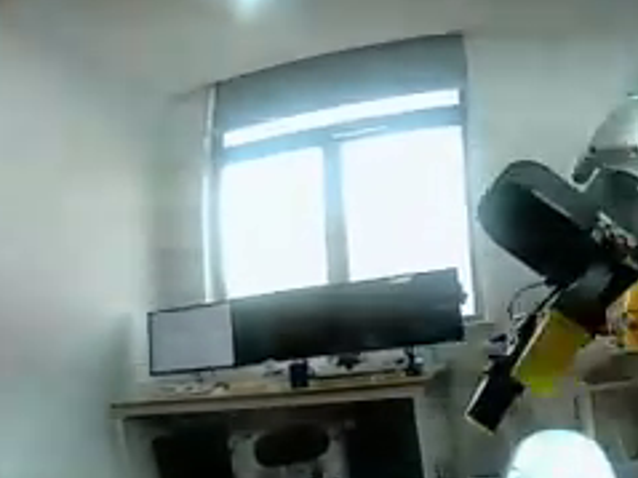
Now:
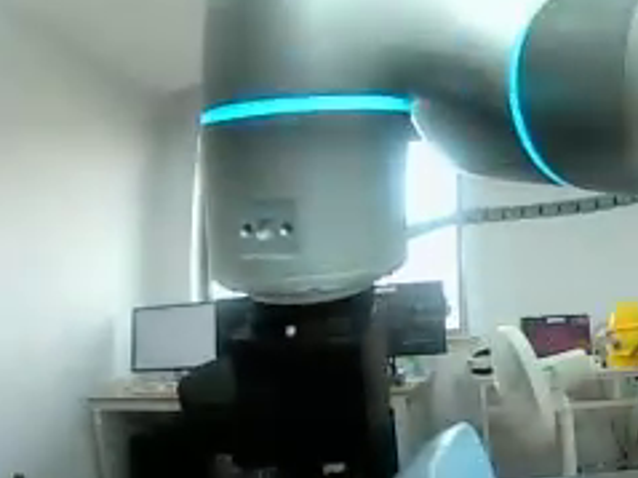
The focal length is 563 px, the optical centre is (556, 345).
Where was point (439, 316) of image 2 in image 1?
[453, 303]
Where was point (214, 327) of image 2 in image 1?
[230, 326]
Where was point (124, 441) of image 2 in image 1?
[147, 445]
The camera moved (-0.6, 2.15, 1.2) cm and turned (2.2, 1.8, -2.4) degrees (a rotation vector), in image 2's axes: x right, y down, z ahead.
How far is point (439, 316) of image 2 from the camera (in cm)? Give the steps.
Same point in image 1: (453, 303)
Lens distortion: small
Corrected for the turn = (453, 303) rotated by (-2.2, -1.8, 2.4) degrees = (436, 320)
Parallax in y = 320 - 316 = 4 px, too small to triangulate
Depth by eye ~ 246.6 cm
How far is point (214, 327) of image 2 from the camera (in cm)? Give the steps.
Same point in image 1: (230, 326)
Lens distortion: too large to triangulate
Depth by eye ~ 234.9 cm
